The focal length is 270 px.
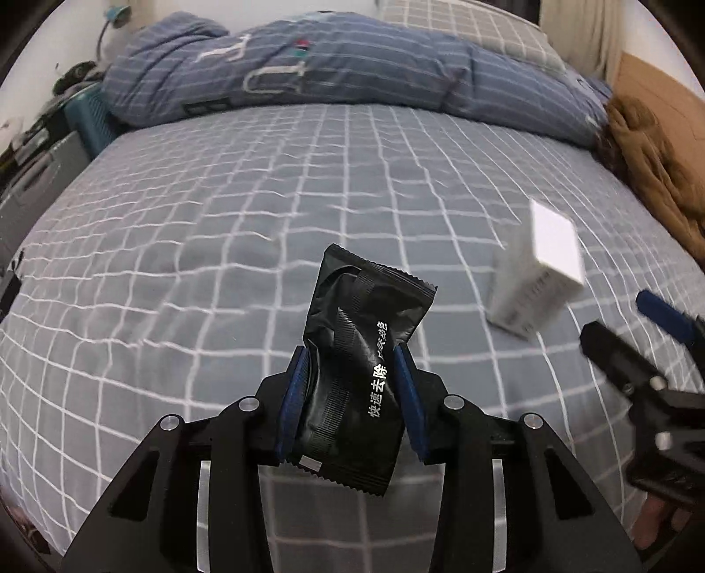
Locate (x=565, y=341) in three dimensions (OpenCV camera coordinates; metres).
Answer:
(0.171, 0.041, 0.162)

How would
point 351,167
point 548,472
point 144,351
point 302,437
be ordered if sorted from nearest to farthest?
1. point 548,472
2. point 302,437
3. point 144,351
4. point 351,167

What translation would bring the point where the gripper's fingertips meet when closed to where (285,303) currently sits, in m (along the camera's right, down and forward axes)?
(-0.043, -0.026, 0.048)

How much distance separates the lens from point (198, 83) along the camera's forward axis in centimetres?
45.4

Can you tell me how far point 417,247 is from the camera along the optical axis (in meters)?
0.218

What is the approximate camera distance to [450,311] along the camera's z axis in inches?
7.08

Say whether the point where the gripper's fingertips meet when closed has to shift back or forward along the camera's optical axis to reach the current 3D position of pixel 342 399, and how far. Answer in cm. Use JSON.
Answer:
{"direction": "back", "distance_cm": 2.7}

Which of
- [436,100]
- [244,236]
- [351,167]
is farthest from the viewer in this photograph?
[436,100]

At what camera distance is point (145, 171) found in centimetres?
34.6

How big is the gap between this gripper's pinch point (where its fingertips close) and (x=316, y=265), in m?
0.091

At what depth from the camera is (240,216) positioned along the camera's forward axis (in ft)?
0.775

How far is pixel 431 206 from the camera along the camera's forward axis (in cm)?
25.7

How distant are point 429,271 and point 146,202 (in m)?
0.354

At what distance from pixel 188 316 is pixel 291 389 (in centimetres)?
12.8

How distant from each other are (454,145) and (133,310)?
499mm

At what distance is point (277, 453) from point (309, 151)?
1.212 feet

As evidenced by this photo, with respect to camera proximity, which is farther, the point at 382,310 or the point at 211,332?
the point at 211,332

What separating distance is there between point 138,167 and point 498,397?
62.4cm

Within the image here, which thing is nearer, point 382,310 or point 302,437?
point 302,437

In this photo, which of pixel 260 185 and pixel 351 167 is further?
pixel 351 167

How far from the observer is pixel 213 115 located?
52.5cm

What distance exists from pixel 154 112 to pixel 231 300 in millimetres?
776

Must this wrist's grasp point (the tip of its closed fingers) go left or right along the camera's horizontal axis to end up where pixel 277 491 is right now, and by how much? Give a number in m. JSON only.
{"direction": "left", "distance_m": 0.037}

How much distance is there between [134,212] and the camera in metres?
0.256

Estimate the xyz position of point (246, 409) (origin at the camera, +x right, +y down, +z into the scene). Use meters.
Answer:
(-0.031, 0.036, 0.072)

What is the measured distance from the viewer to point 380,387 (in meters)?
0.105

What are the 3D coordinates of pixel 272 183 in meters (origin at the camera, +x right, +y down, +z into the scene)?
(-0.087, -0.120, 0.282)
